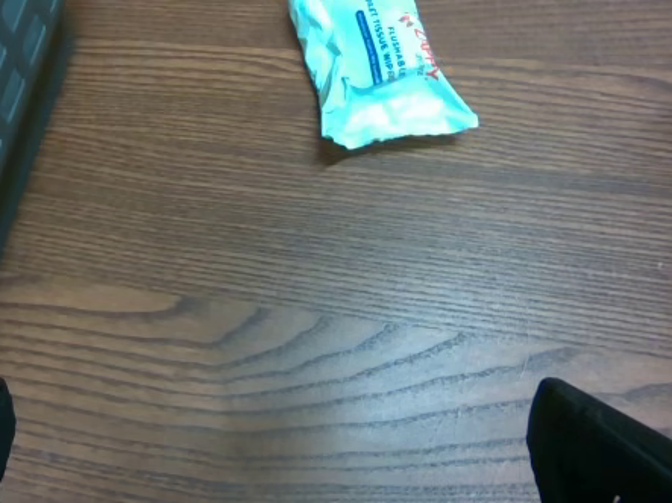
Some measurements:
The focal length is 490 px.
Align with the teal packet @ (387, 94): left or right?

right

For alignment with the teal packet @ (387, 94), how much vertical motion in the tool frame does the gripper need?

0.025 metres up

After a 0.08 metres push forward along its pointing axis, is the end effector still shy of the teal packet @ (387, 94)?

yes

